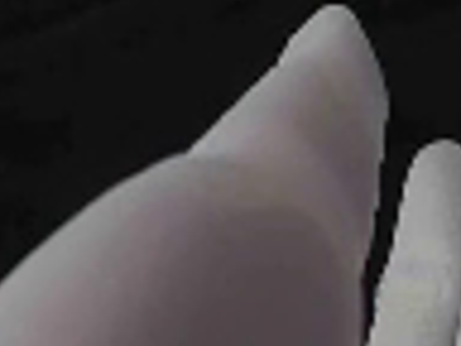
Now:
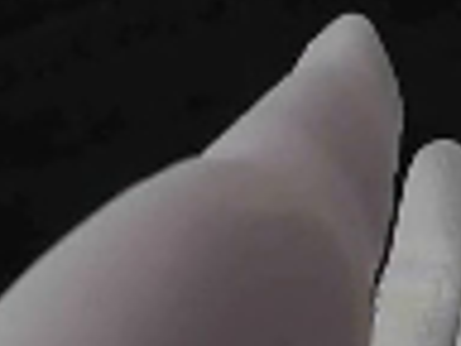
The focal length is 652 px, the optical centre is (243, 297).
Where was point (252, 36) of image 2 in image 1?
[272, 34]
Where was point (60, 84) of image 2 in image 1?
[79, 82]
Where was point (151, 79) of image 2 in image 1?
[170, 77]
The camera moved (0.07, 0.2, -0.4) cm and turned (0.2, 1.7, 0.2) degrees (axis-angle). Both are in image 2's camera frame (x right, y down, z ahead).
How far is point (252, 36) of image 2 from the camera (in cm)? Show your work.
Same point in image 1: (272, 34)
Lens distortion: too large to triangulate
Depth by eye ≈ 86.1 cm
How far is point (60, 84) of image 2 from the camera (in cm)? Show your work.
Same point in image 1: (79, 82)
Lens distortion: too large to triangulate
Depth by eye ≈ 92.2 cm
